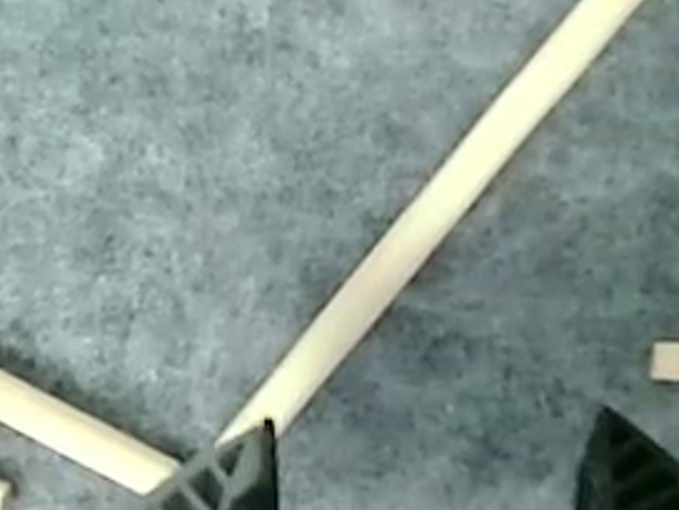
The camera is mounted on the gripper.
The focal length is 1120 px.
* **the spot at pixel x=475, y=278 camera range:** 13.7 cm
* **the spot at pixel x=625, y=431 vs the spot at pixel x=203, y=268 closest:** The spot at pixel x=625, y=431
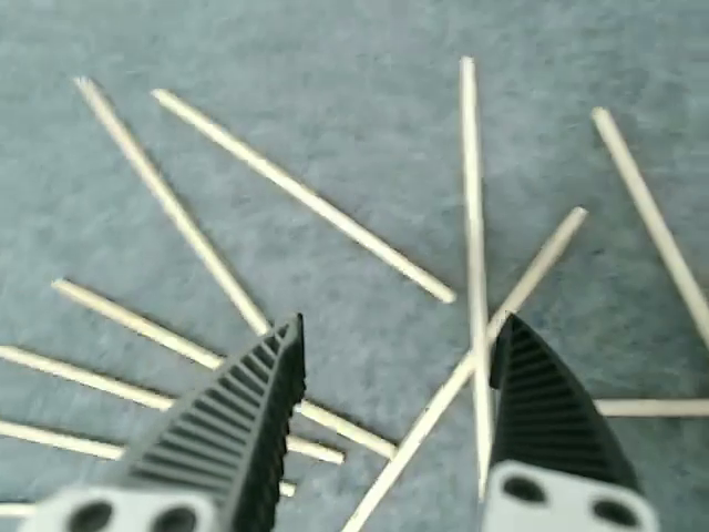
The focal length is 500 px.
* **the spot at pixel x=597, y=237 camera range:** 20.0 cm
* **the spot at pixel x=129, y=22 vs the spot at pixel x=502, y=221 closest:** The spot at pixel x=502, y=221
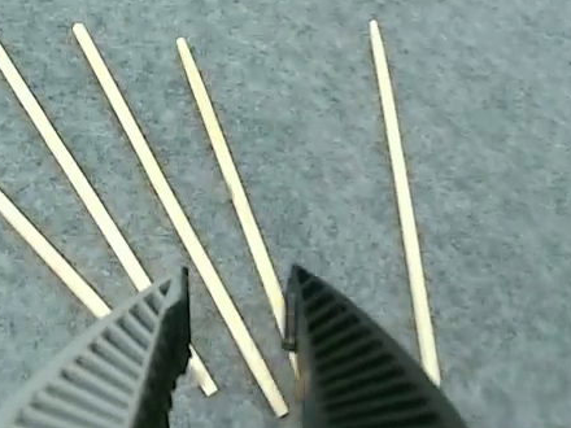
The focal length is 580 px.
* **the spot at pixel x=104, y=217 camera range:** 21.3 cm
* **the spot at pixel x=81, y=244 vs the spot at pixel x=304, y=310 closest:** The spot at pixel x=304, y=310
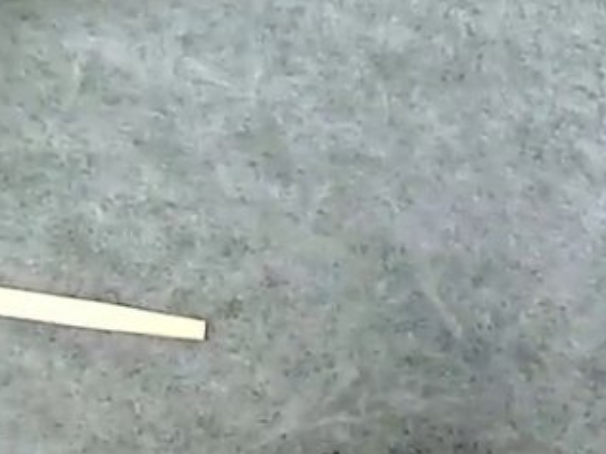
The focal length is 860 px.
* **the spot at pixel x=91, y=410 camera range:** 17.8 cm
* **the spot at pixel x=566, y=219 vs the spot at pixel x=22, y=431 closest:** The spot at pixel x=22, y=431
